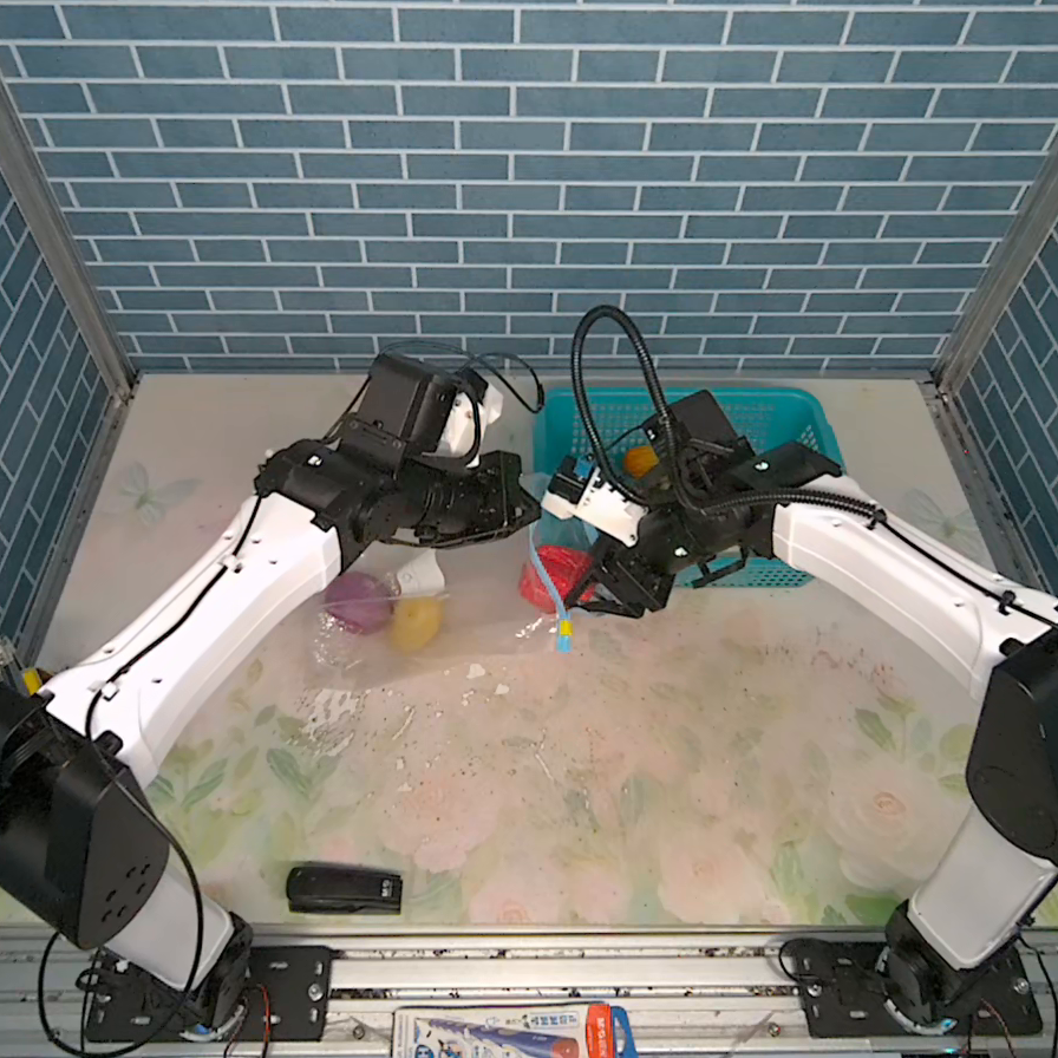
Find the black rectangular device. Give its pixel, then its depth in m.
(308, 889), 0.777 m
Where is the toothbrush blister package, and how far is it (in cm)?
(517, 1037), 72.3 cm
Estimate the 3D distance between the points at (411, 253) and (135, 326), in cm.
41.4
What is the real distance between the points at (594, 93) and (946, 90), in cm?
38.4
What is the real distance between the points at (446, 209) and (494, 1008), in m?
0.837
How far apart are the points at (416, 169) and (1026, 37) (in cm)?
66.6
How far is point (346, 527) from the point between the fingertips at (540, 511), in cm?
27.0
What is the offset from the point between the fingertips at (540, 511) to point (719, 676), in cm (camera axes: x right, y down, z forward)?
20.4, 19.1, 16.7
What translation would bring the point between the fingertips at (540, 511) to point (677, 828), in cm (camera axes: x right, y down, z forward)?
13.6, 31.4, 6.3
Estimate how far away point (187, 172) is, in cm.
102.3
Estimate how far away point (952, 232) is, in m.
1.090
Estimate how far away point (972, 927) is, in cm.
61.1
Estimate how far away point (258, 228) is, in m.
1.086
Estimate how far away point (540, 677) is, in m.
0.948
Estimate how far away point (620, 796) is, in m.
0.864
